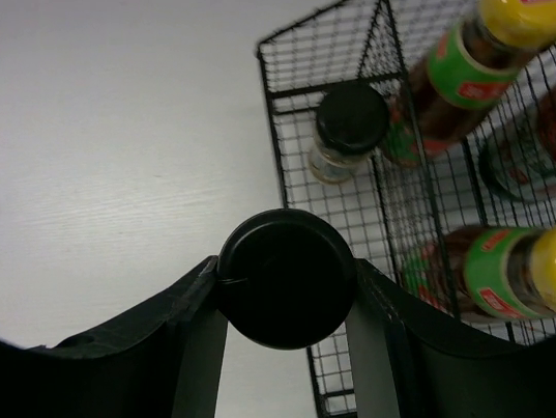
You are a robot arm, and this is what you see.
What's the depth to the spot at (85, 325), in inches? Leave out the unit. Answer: 13.7
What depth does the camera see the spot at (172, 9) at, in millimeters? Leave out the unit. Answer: 392
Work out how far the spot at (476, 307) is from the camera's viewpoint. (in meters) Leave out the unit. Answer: 0.183
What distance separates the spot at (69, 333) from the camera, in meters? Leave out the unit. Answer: 0.348
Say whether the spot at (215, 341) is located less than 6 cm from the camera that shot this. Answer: no
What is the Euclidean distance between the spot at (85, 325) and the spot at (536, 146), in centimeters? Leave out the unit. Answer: 36.1
